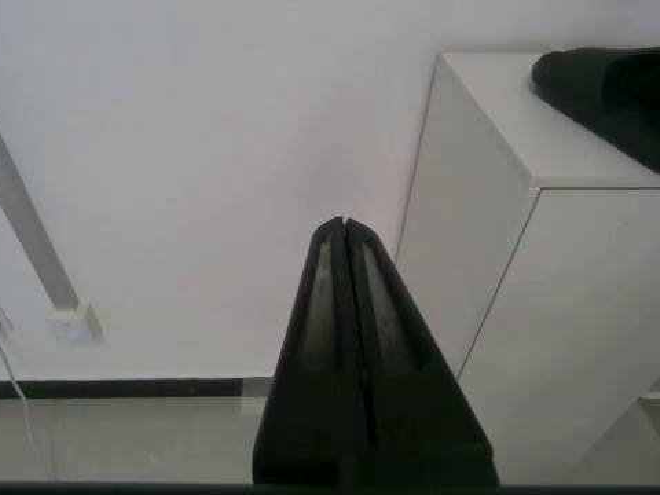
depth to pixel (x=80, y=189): 20.9 inches
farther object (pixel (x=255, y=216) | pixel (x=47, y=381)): pixel (x=47, y=381)
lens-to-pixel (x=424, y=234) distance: 20.6 inches
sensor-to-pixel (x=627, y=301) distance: 15.1 inches
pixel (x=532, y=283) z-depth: 13.9 inches
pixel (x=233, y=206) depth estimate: 22.5 inches
